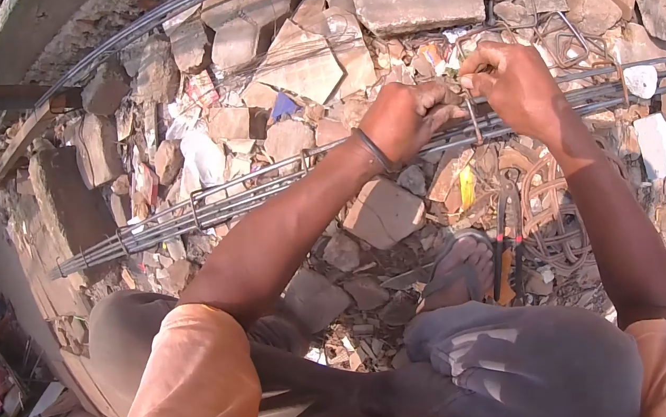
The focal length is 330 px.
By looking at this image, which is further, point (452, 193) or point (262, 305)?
point (452, 193)

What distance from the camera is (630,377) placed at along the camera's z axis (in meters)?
0.111

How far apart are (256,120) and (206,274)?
1.122 ft

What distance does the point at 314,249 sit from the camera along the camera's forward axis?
0.587 m

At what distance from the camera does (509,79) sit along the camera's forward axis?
23.9 centimetres

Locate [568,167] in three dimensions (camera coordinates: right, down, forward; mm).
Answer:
(211, -36, 235)

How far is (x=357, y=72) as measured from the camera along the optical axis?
18.77 inches

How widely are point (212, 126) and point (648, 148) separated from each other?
776 millimetres

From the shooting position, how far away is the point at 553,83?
0.223 m

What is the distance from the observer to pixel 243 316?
283mm

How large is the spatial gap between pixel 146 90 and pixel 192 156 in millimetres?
191

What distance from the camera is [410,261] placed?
1.809 feet

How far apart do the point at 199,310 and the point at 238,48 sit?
0.427 metres

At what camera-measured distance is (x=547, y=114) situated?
223 mm

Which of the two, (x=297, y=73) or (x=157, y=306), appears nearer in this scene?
(x=157, y=306)

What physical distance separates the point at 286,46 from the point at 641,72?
1.733ft

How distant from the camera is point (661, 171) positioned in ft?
1.047

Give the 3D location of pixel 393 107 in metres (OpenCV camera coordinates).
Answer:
(0.056, -0.096, 0.294)

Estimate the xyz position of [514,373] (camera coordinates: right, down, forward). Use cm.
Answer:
(11.0, 10.8, 16.3)

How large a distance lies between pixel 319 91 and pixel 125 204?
610mm
